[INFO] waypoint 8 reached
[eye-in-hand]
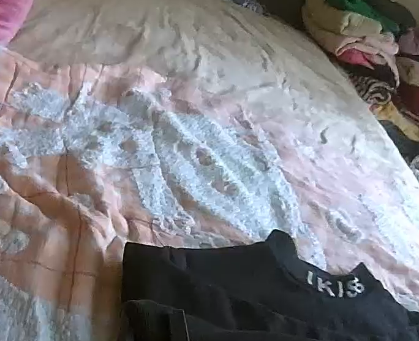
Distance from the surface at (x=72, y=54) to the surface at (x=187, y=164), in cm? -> Just about 28.7 cm.
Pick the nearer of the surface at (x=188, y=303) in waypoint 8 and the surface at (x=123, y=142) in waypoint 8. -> Closer: the surface at (x=188, y=303) in waypoint 8
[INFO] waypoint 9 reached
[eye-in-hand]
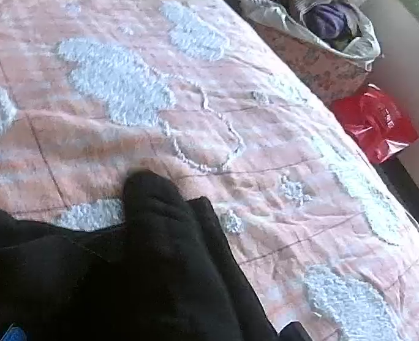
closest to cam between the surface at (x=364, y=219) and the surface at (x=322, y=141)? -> the surface at (x=364, y=219)
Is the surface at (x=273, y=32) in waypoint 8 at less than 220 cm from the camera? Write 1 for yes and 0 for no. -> 1
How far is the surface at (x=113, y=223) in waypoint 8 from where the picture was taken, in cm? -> That's 28.9 cm.
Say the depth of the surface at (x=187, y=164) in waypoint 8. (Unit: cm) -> 40.9 cm.
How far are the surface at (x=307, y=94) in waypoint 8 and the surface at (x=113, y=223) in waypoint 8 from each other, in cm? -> Looks like 75.2 cm.
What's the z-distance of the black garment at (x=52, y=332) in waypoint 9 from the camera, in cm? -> The camera is 14.0 cm from the black garment at (x=52, y=332) in waypoint 9.
